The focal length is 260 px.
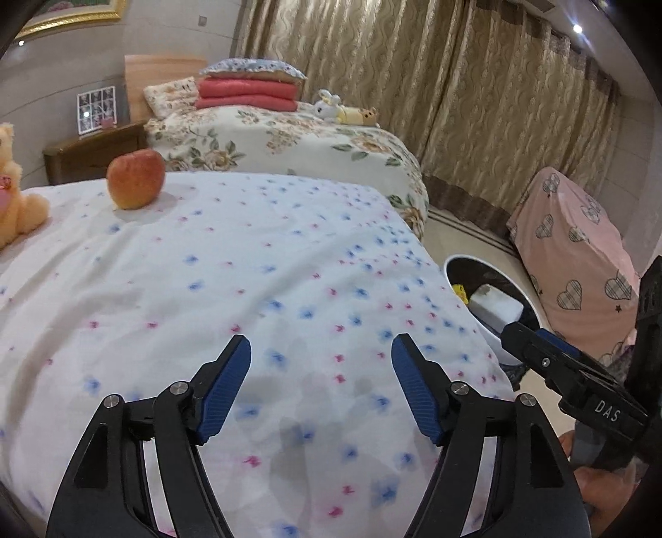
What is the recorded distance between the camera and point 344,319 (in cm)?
20.5

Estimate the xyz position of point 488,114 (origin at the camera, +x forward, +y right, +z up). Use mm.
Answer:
(1343, 1295, 1205)

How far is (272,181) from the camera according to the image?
0.400m

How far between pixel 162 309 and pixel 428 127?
2.040 meters

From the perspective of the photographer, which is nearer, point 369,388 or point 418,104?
point 369,388

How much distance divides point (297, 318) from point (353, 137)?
0.946 meters

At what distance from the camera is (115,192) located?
0.794 ft

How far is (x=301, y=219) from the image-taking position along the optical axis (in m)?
0.316

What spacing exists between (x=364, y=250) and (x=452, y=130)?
1879mm

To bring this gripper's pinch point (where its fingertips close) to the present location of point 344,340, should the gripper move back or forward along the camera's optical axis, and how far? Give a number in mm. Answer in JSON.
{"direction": "forward", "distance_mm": 58}

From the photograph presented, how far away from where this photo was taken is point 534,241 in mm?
1343

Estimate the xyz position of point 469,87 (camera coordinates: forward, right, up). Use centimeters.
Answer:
(128.7, 112.8, 137.9)

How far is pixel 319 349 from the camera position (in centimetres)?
17.8

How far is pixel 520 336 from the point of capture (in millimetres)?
110

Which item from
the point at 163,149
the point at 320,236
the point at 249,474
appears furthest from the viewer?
the point at 163,149

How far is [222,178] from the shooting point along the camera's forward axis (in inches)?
15.10

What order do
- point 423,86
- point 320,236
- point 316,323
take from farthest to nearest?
point 423,86 > point 320,236 > point 316,323

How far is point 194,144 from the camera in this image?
98.1 cm

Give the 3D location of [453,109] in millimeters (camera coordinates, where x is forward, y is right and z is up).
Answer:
(1418, 997, 1210)

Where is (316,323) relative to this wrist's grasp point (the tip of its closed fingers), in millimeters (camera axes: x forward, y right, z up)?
(66, -2, -5)

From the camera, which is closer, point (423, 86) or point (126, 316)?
point (126, 316)

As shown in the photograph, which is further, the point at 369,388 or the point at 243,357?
the point at 369,388

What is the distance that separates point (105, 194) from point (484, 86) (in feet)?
7.343

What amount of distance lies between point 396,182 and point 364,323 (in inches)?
31.20

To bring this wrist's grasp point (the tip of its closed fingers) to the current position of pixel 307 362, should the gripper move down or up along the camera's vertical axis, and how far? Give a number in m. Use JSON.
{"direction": "down", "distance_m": 0.027}

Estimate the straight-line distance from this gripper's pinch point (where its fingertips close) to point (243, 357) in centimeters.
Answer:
4.1

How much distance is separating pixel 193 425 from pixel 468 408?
8.5 cm
